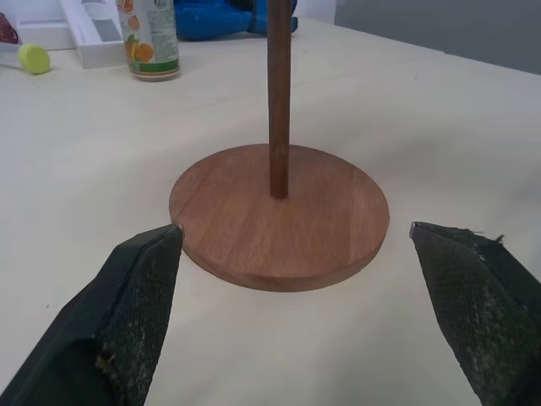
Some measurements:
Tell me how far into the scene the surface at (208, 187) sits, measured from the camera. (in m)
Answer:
approximately 0.224 meters
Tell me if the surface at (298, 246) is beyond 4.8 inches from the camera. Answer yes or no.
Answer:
yes
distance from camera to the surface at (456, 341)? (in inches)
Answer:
approximately 3.1 inches
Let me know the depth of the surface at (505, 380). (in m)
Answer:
approximately 0.062 meters
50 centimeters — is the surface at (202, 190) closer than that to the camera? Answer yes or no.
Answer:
yes
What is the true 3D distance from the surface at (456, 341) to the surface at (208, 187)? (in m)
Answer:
approximately 0.175 meters
